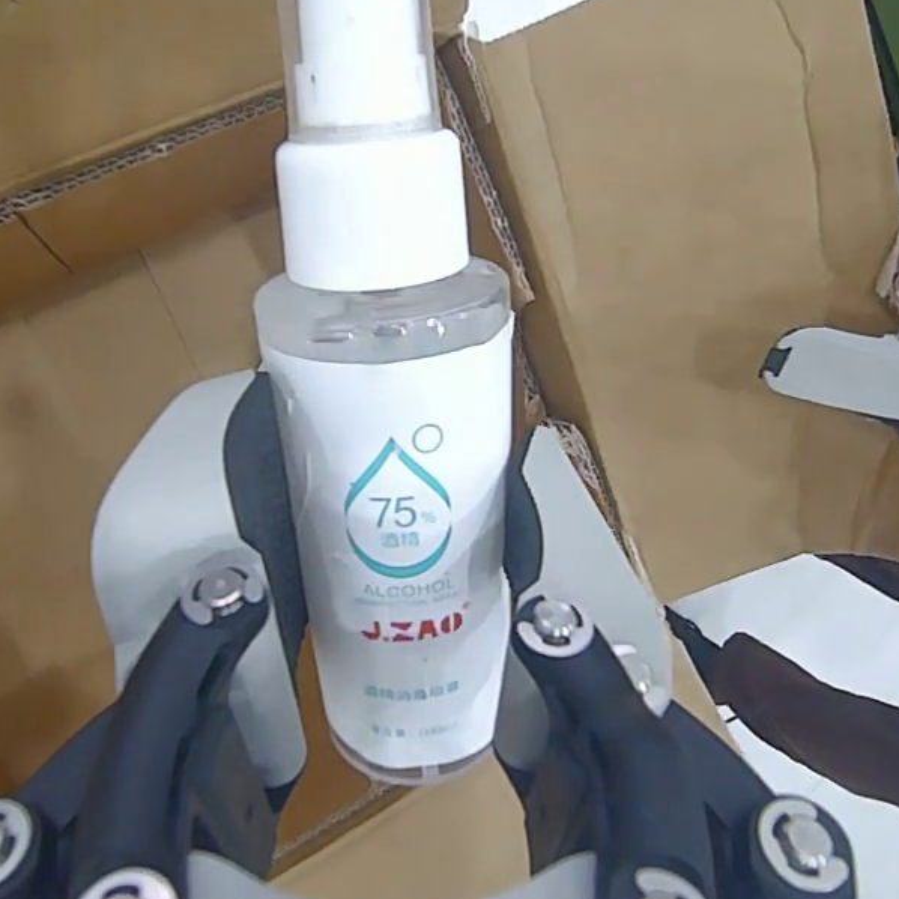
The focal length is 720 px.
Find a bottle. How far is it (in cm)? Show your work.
Position in the image: (384, 332)
Edge pixels: (263, 354), (510, 310)
Span in the image = sqrt((510 - 263)**2 + (354 - 310)**2) = 251 px
Real span ~ 4.0 cm
Distance = focal length * real span / span in the image = 720 * 4.0 / 251 = 11.5 cm
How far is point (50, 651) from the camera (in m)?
0.377
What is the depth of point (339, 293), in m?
0.111
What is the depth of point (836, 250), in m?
0.255
